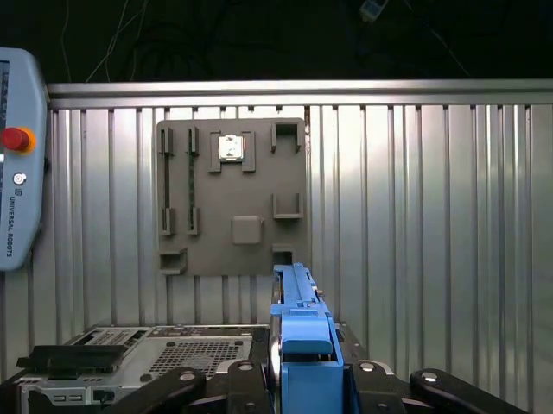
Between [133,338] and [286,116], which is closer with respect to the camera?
[133,338]

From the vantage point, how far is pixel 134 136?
0.483 m

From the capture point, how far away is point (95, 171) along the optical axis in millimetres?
483

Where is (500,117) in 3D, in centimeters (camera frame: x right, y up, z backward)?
(32.7, 13.7, -49.2)

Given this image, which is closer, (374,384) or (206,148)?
(374,384)

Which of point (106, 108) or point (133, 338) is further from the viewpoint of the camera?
point (106, 108)

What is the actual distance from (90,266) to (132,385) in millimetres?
231

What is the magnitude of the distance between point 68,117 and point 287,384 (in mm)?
514

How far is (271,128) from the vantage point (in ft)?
1.489

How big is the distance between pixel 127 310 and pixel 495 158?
0.573 metres

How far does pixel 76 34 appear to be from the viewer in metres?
1.310

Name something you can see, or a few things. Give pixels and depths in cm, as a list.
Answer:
- counter (431, 216): 48.9 cm
- disk (299, 324): 12.3 cm

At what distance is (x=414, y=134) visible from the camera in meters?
0.487

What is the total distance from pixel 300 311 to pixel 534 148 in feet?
1.721

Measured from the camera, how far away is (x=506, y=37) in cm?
131.9

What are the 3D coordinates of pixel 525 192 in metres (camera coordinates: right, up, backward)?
(0.362, 0.027, -0.491)

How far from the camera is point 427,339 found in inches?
19.29

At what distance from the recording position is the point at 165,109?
1.595 ft
